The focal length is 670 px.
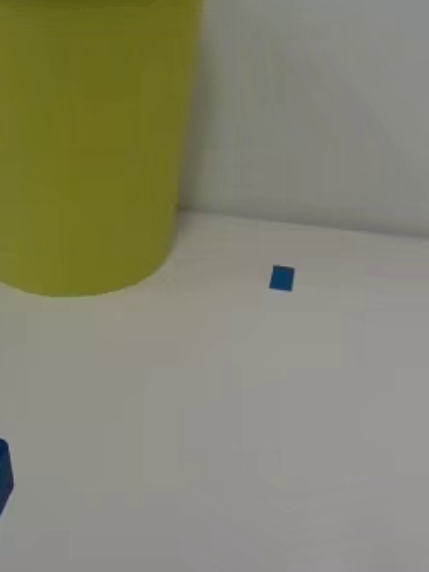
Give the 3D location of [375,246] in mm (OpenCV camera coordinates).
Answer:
(146, -36, 596)

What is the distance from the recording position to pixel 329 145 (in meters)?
0.583

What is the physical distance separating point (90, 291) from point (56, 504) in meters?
0.191

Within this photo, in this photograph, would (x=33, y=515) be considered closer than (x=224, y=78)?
Yes

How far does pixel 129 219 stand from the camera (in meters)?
0.491

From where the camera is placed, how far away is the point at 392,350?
0.467 meters

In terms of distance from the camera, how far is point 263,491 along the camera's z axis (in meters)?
0.361

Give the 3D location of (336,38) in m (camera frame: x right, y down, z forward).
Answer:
(0.099, -0.201, 0.528)

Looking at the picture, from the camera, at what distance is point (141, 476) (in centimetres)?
37.1

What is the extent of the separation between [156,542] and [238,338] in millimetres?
172

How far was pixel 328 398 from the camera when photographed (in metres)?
0.425

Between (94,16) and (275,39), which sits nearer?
(94,16)

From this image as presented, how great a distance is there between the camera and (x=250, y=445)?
1.281 ft

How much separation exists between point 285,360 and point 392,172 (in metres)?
0.227

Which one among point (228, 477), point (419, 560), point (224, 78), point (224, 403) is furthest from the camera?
point (224, 78)

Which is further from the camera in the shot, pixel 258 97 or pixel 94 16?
pixel 258 97

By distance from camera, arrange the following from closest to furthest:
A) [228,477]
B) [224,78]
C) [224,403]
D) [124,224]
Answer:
[228,477] → [224,403] → [124,224] → [224,78]

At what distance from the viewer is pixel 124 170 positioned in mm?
462

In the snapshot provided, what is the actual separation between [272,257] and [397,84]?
0.178m

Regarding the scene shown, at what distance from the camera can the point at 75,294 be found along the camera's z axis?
1.671 feet

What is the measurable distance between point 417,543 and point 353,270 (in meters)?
0.269

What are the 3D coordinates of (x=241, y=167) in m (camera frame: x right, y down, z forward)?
(0.025, -0.110, 0.613)

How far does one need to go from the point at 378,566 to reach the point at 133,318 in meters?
0.246
